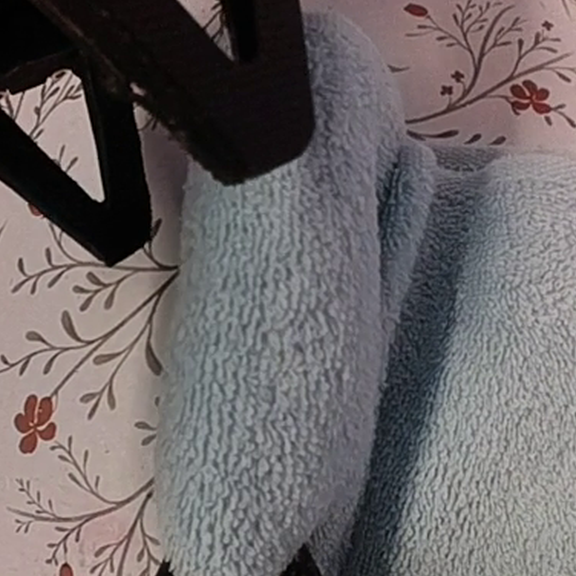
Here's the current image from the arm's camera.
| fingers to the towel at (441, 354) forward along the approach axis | 2.6 centimeters. |
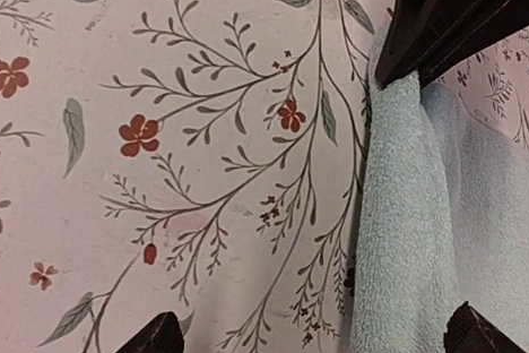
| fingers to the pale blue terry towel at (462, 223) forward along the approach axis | 12.1 centimeters. |
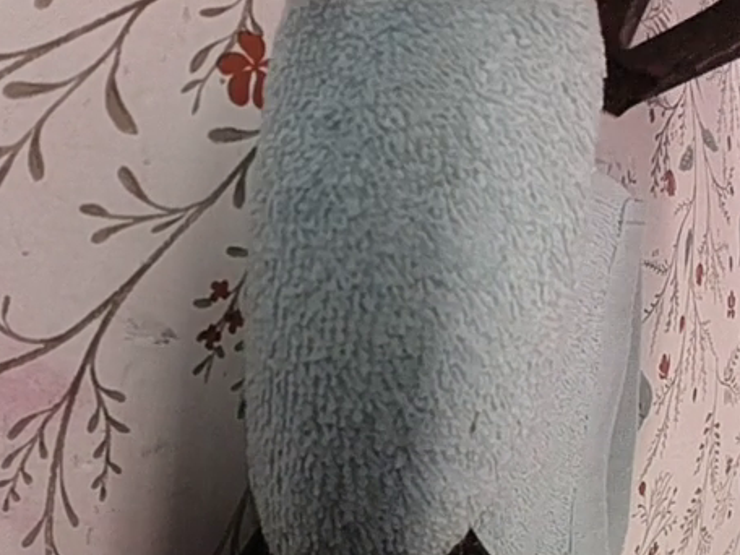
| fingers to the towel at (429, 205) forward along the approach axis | 0.7 centimeters. |
